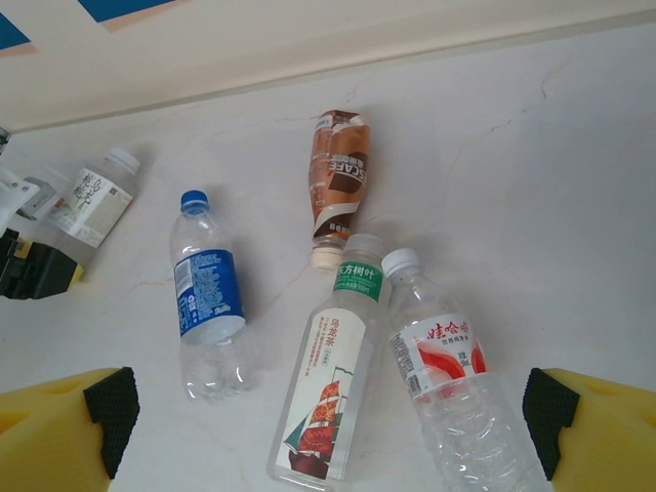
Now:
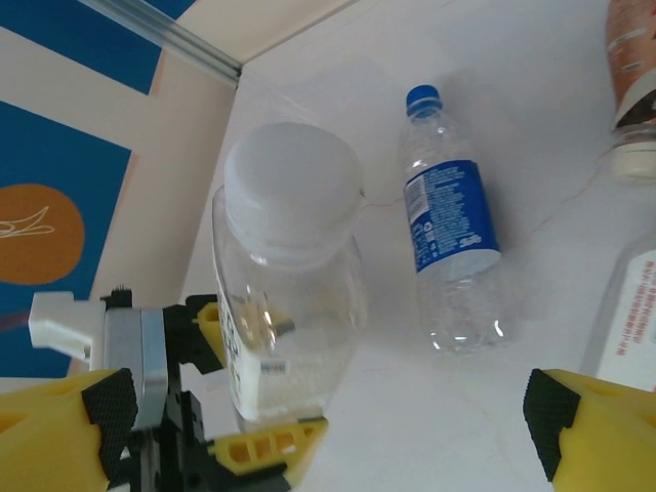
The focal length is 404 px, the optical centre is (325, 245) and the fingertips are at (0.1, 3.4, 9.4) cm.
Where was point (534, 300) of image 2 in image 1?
[267, 354]
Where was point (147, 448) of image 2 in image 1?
out of view
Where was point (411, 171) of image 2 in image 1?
[180, 255]
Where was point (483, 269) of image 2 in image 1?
[232, 332]
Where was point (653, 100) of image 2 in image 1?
[330, 224]
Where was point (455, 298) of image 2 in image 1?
[209, 355]
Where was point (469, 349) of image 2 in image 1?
[219, 394]
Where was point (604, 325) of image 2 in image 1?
[300, 359]
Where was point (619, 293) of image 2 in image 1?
[307, 338]
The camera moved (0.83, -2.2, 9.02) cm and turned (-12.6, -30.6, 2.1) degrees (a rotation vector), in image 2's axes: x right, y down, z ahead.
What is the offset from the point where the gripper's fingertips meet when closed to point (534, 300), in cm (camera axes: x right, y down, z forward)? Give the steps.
In image 1: (267, 354)
Lens distortion: too large to triangulate
Depth by eye ~ 28.1 cm
Right of the camera = (x - centre x) * depth / focal length = (534 - 325) * 28.1 / 404 = 14.5 cm
Down from the camera = (y - centre y) * depth / focal length = (300 - 245) * 28.1 / 404 = 3.8 cm
Offset = (right, down, depth) - fingertips = (14.5, 3.8, 28.1) - (0.1, 3.4, 9.4) = (14.4, 0.4, 18.7) cm
Would closing now pinch that exact spot? no
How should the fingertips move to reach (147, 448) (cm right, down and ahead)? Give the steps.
In image 1: out of view, so can't triangulate
Depth by eye ~ 20.0 cm
Right of the camera ~ -9.0 cm
Down from the camera ~ 10.2 cm
Offset = (right, down, depth) - fingertips = (-9.0, 10.2, 20.0) - (0.1, 3.4, 9.4) = (-9.1, 6.8, 10.6) cm
Would closing now pinch that exact spot? no
